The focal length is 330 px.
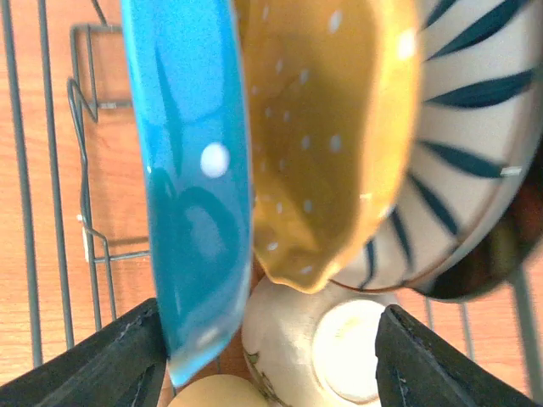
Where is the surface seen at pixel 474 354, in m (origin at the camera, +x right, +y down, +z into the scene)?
(0.189, 0.141, 0.305)

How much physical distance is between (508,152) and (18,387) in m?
0.134

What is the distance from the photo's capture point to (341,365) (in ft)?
0.604

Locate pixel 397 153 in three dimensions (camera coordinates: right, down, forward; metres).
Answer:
(0.039, -0.015, 0.102)

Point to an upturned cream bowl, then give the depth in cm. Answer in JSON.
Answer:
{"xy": [339, 348], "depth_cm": 18.6}

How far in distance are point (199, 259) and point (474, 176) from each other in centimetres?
9.8

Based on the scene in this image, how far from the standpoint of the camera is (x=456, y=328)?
0.303 m

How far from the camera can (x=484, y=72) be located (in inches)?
4.24

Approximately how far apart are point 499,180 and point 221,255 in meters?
0.094

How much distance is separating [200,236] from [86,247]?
0.196 m

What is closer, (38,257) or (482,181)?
(482,181)

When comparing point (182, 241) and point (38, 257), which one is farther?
point (38, 257)

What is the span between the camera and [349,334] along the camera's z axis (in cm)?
18.9

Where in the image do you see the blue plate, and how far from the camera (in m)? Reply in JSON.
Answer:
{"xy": [191, 170], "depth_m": 0.066}

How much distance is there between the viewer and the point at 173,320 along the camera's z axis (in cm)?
8.1

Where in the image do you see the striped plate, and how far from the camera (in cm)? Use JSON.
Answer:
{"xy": [475, 153], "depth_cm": 11.4}

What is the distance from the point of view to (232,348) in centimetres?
24.7

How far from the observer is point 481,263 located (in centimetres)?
12.4

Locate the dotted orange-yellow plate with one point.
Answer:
[331, 127]

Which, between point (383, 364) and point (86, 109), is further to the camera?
point (86, 109)

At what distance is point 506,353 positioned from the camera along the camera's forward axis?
314mm
